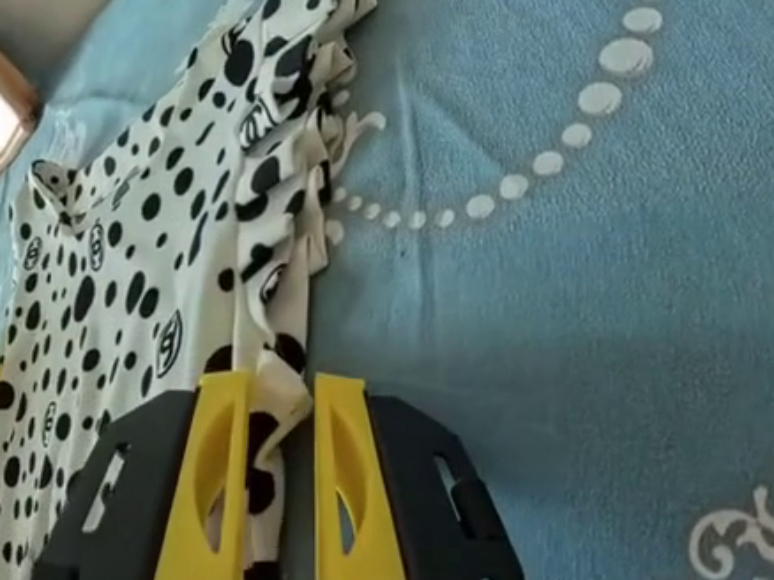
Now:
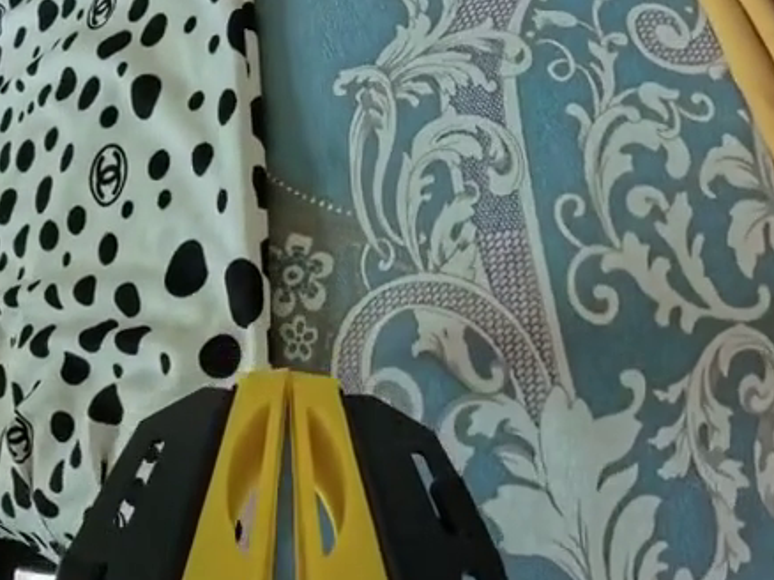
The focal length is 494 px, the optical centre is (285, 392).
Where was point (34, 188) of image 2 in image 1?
hidden
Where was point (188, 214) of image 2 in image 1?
out of view
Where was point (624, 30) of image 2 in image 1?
out of view
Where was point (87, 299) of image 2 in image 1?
out of view
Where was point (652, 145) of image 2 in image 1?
out of view
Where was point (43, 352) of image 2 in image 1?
out of view
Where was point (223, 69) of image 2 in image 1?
out of view
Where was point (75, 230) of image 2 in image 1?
out of view
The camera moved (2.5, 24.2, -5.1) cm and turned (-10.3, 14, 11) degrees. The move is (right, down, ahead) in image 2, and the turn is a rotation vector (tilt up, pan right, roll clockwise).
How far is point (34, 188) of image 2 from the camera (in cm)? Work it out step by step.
Same point in image 1: hidden, so can't triangulate
Depth by eye: about 33.3 cm
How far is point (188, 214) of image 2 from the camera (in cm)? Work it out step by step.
Same point in image 1: out of view, so can't triangulate
Depth by eye: about 26.0 cm
